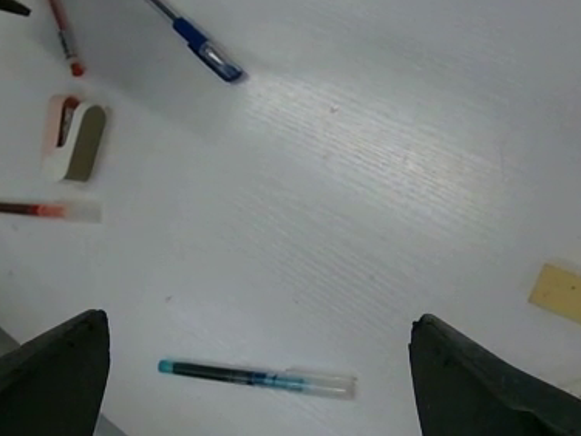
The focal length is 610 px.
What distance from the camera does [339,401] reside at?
371mm

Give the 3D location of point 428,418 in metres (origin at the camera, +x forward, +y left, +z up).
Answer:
(0.129, -0.030, -0.043)

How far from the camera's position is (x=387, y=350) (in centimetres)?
36.0

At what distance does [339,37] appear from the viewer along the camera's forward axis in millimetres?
382

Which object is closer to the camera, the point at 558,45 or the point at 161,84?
the point at 558,45

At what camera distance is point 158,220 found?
1.423 ft

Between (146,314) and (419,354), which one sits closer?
(419,354)

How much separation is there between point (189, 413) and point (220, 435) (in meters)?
0.028

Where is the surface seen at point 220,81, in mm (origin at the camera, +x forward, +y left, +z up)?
(417, 48, 93)

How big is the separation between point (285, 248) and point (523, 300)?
14.6 cm

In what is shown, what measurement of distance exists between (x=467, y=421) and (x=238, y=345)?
0.311m

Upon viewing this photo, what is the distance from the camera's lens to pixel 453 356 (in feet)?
0.366

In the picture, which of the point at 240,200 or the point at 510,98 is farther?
the point at 240,200

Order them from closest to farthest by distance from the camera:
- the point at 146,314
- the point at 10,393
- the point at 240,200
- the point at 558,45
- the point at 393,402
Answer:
the point at 10,393 < the point at 558,45 < the point at 393,402 < the point at 240,200 < the point at 146,314

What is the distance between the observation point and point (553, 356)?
32.1 cm

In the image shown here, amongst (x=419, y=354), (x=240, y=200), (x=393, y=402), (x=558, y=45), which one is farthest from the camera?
(x=240, y=200)

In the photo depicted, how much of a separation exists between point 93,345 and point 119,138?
337 mm

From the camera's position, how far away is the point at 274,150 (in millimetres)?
397

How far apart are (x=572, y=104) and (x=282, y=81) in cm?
17.3

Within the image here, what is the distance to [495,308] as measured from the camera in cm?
33.5

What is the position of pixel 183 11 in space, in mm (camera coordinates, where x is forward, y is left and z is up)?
(432, 76, 145)

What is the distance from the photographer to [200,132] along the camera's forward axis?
1.382 ft
